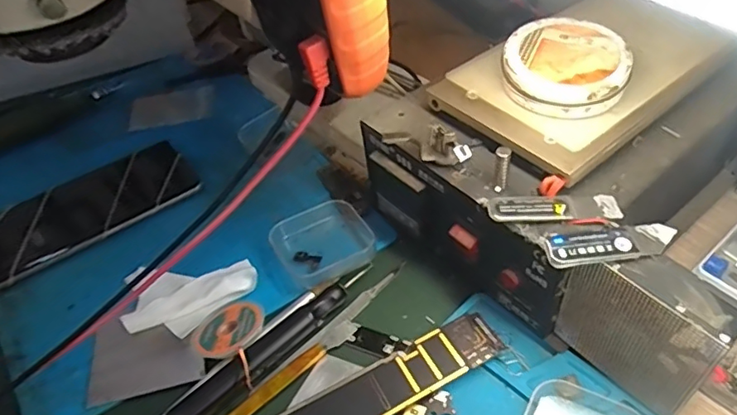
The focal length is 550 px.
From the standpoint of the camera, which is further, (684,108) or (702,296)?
(684,108)

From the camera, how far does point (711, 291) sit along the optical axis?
0.779 ft

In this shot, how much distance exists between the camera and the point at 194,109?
528 millimetres

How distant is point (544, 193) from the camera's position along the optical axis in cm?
29.1

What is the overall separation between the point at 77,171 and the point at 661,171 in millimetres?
431

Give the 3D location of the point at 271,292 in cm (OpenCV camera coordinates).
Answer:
(-6.3, 5.8, 37.4)

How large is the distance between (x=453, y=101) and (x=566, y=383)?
0.597ft

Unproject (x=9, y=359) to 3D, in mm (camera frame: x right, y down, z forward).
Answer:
(-219, 95, 363)

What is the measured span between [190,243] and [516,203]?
182 mm

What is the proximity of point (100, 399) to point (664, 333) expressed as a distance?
0.32 meters

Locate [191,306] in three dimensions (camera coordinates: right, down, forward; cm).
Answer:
(-11.3, 6.6, 37.0)

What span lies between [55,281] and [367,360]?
23.1cm

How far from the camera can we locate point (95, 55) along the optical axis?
1.858 feet

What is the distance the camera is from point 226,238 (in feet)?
1.43

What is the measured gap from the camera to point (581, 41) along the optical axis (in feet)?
1.05

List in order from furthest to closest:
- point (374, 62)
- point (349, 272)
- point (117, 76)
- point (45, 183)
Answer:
point (117, 76) > point (45, 183) > point (349, 272) > point (374, 62)

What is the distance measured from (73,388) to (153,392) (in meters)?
0.05

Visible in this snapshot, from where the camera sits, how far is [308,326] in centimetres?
34.6

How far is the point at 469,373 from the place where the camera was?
310mm

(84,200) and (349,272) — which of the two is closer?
(349,272)

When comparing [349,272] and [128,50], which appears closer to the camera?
[349,272]

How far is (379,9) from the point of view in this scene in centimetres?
26.5

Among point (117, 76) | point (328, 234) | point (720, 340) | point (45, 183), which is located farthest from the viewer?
point (117, 76)
